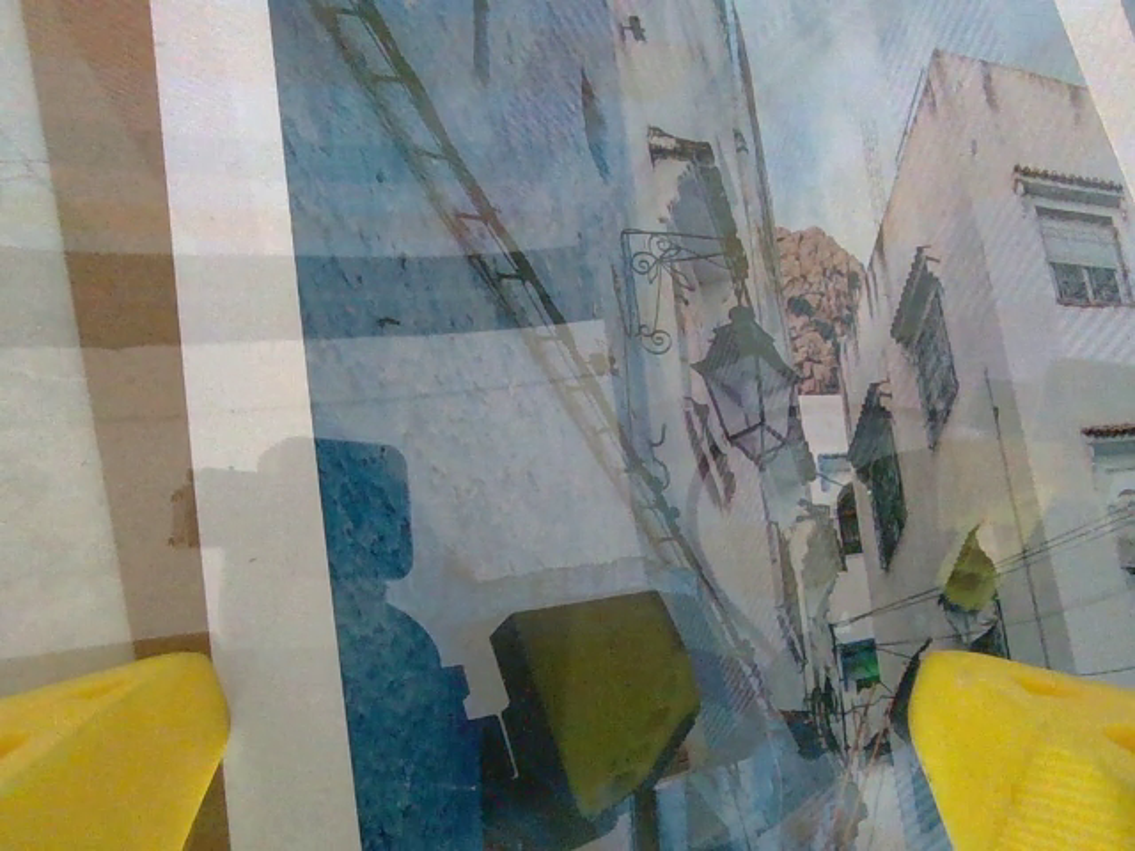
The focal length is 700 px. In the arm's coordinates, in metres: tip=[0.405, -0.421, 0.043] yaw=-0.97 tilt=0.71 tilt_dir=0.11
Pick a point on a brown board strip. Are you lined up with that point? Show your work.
Brown board strip: at (107, 178)
Going straight down, the gripper lands at: (521, 669)
Gap right in the image ≈ -0.062 m
Gap up in the image ≈ 0.070 m
Image right, in the arm's axes = (cos(yaw), sin(yaw)) = (cos(-0.97), sin(-0.97)) = (0.565, -0.825)
Image up, in the arm's axes = (-sin(yaw), cos(yaw)) = (0.825, 0.565)
Move = gap right × image right + gap up × image up = -0.062 × (0.565, -0.825) + 0.070 × (0.825, 0.565) = (0.023, 0.091) m
New position = tip + move = (0.405, -0.421) + (0.023, 0.091) = (0.428, -0.330) m
Length of the move = √(0.023² + 0.091²) = 0.094 m
Lined up (within 0.02 m)? 0.094 ≥ 0.02, so no
